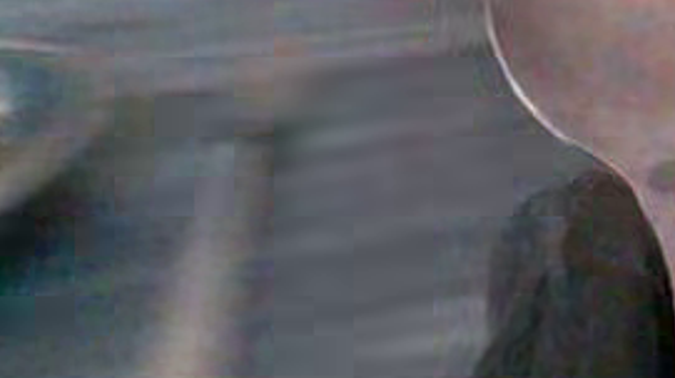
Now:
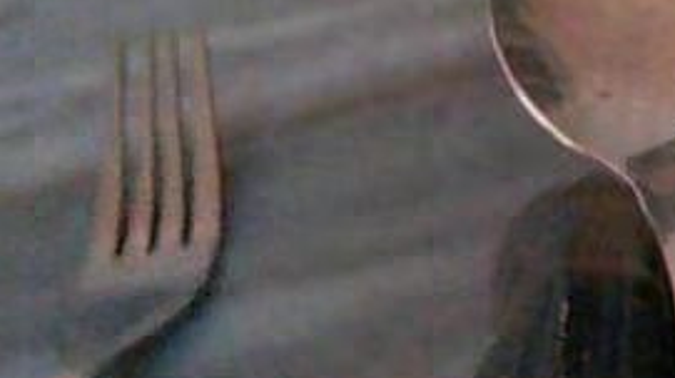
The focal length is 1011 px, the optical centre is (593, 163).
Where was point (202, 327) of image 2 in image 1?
[279, 137]
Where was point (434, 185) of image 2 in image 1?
[389, 99]
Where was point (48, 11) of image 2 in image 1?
[171, 18]
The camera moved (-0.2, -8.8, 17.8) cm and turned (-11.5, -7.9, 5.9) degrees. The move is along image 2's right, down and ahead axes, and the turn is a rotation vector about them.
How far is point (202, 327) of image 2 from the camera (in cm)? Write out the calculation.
In image 1: (279, 137)
Lens distortion: small
Without the rotation = (279, 137) rotated by (11.5, 7.9, -5.9) degrees = (410, -40)
Parallax in y = -40 - 327 = -367 px
Pixels from centre = -40 - 163 = -203 px
Depth = (focal length × move down - pixels from centre × move ahead) / parallax = (1011 × (-8.8) - (-203) × 17.8) / (-367) = (-8896.8 - (-3613.4)) / (-367) = -5283.4 / (-367) = 14.4 cm
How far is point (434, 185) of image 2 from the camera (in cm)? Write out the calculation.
In image 1: (389, 99)
Lens distortion: small
Without the rotation = (389, 99) rotated by (11.5, 7.9, -5.9) degrees = (511, -92)
Parallax in y = -92 - 185 = -277 px
Pixels from centre = -92 - 163 = -255 px
Depth = (focal length × move down - pixels from centre × move ahead) / parallax = (1011 × (-8.8) - (-255) × 17.8) / (-277) = (-8896.8 - (-4539)) / (-277) = -4357.8 / (-277) = 15.7 cm
